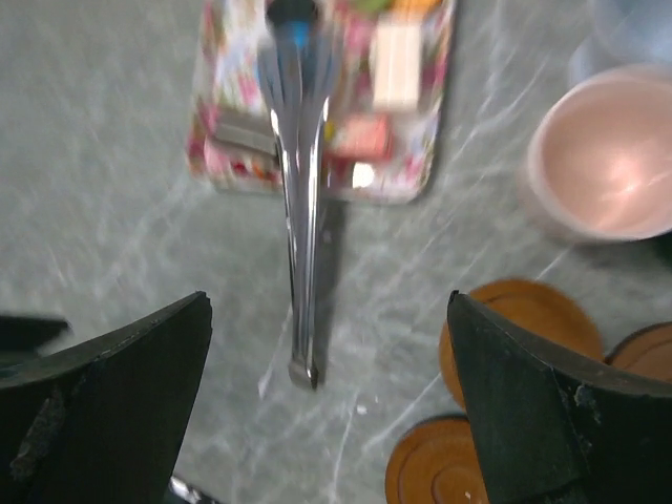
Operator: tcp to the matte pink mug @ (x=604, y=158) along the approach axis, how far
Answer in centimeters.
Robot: 13.9 cm
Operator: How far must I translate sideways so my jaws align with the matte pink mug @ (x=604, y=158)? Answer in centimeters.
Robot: right by 17.6 cm
